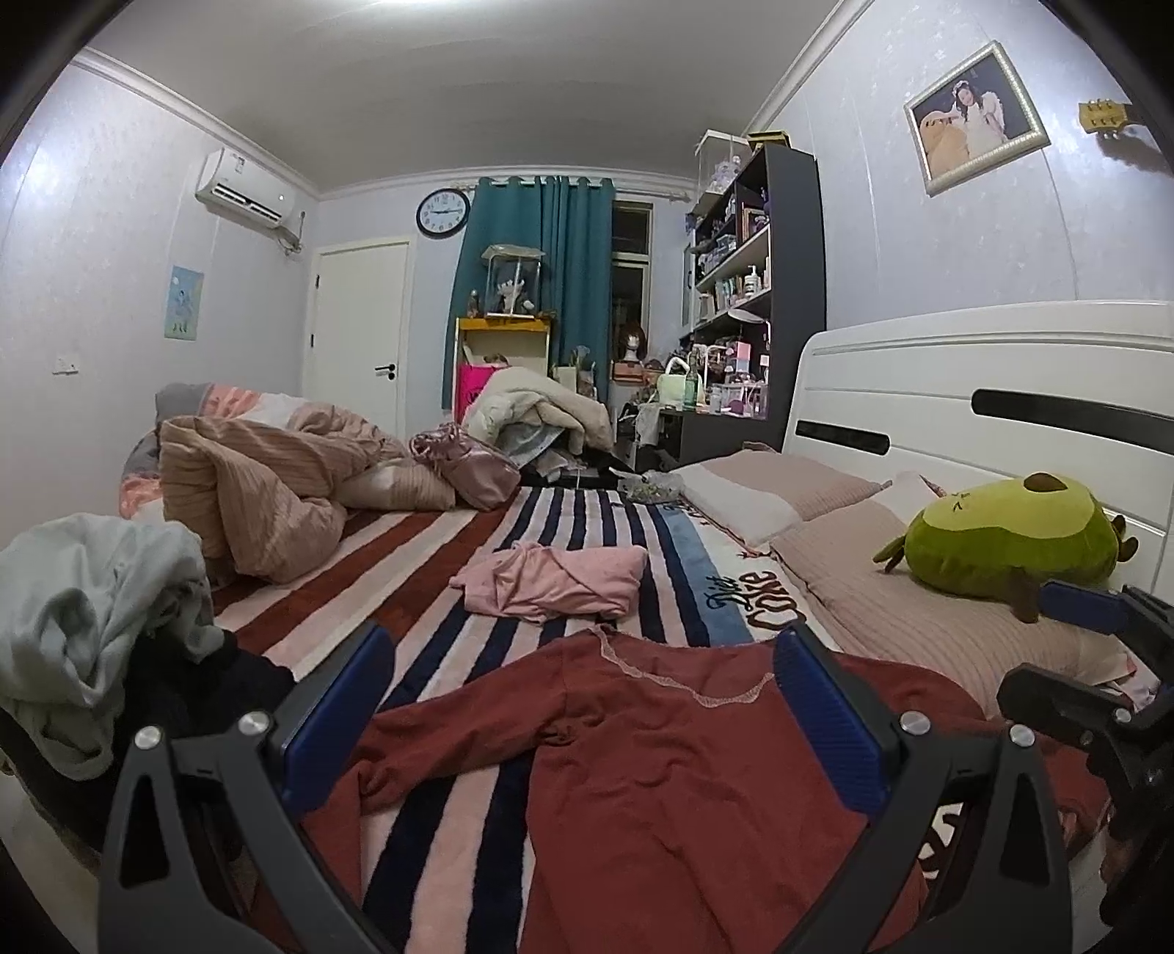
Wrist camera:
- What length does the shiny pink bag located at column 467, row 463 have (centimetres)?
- 28.7cm
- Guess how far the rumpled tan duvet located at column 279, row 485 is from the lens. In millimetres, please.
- 641mm
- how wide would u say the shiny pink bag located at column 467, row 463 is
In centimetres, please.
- 13.4cm
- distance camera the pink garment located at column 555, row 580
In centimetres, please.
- 66.1cm
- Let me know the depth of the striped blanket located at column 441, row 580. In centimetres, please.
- 72.4cm
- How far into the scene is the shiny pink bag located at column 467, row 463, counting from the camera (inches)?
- 43.6in
